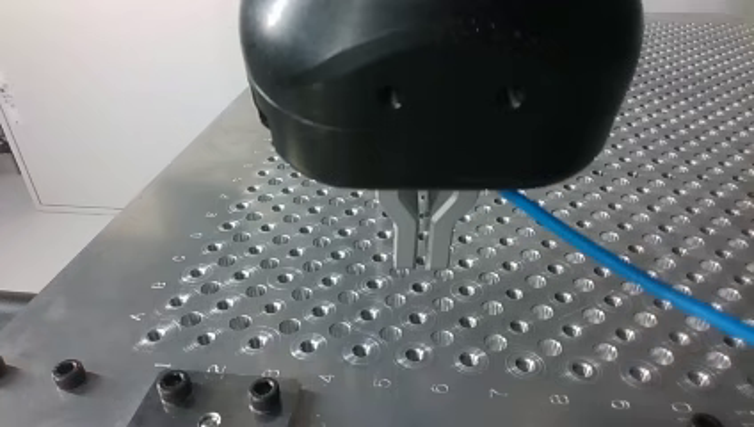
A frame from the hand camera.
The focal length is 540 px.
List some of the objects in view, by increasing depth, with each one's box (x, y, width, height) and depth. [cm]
black socket head bolt: [156, 370, 36, 36]; 17.6 cm
black socket head bolt: [249, 377, 32, 38]; 17.9 cm
black socket head bolt: [52, 359, 35, 32]; 18.6 cm

